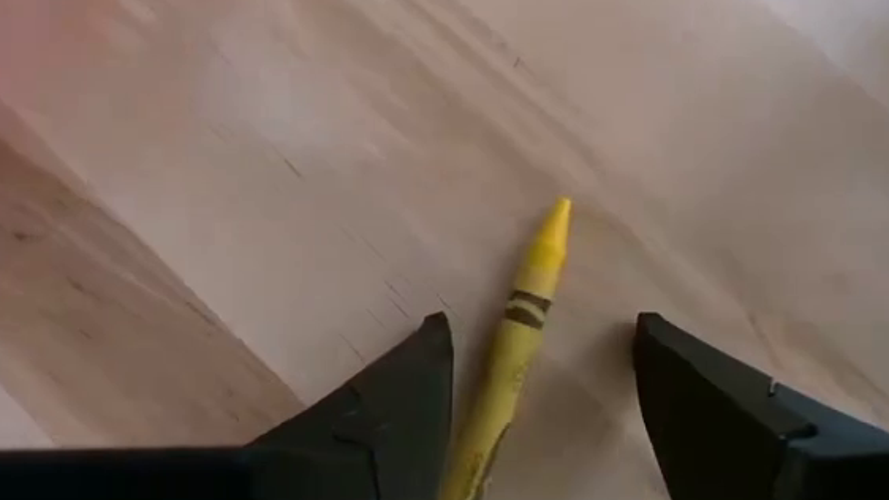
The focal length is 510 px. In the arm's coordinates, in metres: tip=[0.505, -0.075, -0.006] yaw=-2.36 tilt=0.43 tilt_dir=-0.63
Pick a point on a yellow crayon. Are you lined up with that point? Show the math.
Yellow crayon: pixel (518, 347)
Going straight down, the gripper lands at: (551, 338)
Error right in the image ~ -0.006 m
Error up in the image ~ -0.001 m
Image right, in the arm's axes = (cos(yaw), sin(yaw)) = (cos(-2.36), sin(-2.36)) = (-0.710, -0.704)
Image up, in the arm's axes = (-sin(yaw), cos(yaw)) = (0.704, -0.710)
Move = error right * image right + error up * image up = -0.006 * (-0.710, -0.704) + (-0.001) * (0.704, -0.710) = (0.004, 0.005) m
Goal = tip + move = (0.505, -0.075) + (0.004, 0.005) = (0.509, -0.070) m
Length of the move = sqrt(0.004**2 + 0.005**2) = 0.006 m
Lined up (within 0.02 m)? 0.006 < 0.02, so yes
